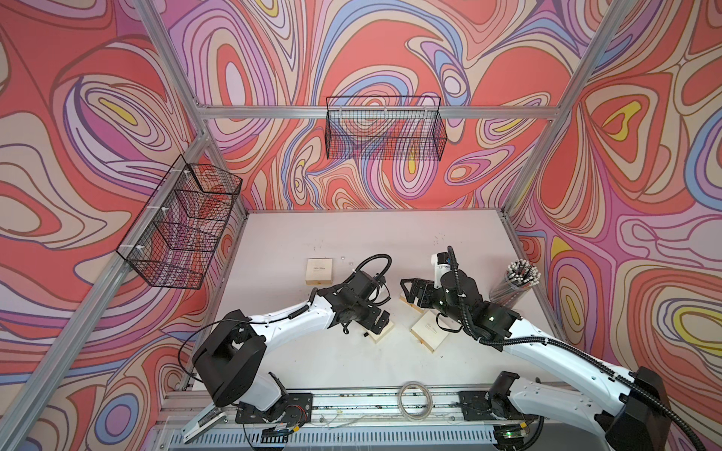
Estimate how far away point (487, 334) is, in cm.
54.6
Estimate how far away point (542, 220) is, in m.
1.028
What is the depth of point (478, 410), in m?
0.736
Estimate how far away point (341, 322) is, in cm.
62.4
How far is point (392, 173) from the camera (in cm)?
112.7
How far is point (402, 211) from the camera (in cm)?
125.3
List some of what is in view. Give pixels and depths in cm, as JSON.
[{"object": "cup of pencils", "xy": [519, 277], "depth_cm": 80.6}, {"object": "coiled clear cable", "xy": [425, 388], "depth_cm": 76.2}]
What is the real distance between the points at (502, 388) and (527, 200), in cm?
77.1
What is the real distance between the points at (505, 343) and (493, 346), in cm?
3.7
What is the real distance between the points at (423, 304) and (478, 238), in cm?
58.3
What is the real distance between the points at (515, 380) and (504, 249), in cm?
59.0
